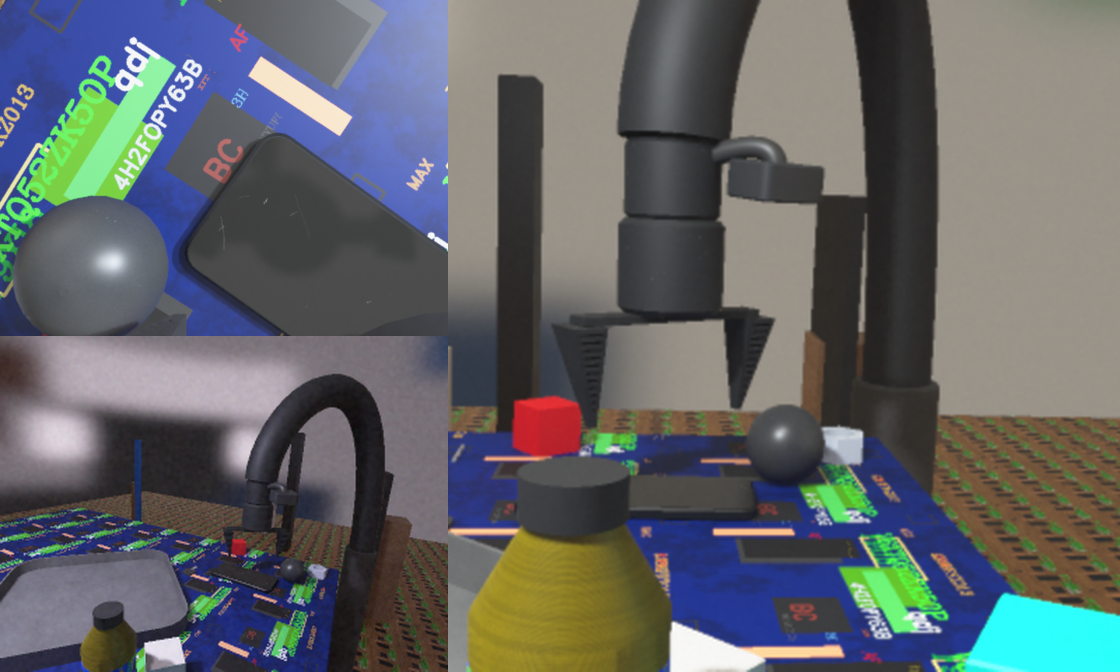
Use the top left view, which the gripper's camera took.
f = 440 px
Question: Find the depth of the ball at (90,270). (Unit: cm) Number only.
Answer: 14.8

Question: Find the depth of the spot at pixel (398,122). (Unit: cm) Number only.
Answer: 19.3

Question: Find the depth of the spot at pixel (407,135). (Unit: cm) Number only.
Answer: 19.3

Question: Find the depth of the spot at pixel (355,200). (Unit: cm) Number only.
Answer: 18.7

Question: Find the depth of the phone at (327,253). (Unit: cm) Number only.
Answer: 18.9

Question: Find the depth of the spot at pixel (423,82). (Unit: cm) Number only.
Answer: 19.1

